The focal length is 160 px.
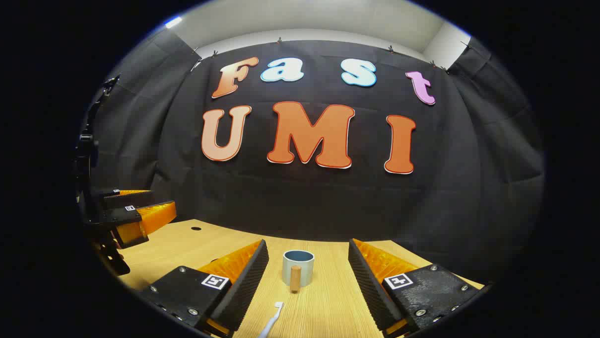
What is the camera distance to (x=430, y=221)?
52.0 cm

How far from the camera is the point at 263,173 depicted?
2.286ft

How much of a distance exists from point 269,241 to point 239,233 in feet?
0.55

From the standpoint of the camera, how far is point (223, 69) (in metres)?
0.73

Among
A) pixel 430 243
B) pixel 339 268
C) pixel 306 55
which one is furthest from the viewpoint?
pixel 306 55

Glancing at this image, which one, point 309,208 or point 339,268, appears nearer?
point 339,268

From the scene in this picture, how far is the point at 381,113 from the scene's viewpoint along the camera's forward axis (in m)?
0.62

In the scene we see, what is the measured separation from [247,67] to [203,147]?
1.986 ft

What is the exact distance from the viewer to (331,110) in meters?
0.65

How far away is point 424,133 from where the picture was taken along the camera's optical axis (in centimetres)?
57.5

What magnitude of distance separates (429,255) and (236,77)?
1.52 metres

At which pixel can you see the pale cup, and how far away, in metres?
(298, 266), 0.275 metres

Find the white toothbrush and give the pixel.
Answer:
(268, 324)

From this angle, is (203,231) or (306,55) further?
(306,55)

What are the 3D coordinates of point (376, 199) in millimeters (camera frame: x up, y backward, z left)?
(-149, -621, -335)

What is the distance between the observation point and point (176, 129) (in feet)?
2.02

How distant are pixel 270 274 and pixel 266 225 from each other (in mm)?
368

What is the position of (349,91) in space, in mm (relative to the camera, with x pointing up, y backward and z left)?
(424, -648, -231)

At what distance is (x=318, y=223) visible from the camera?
26.05 inches
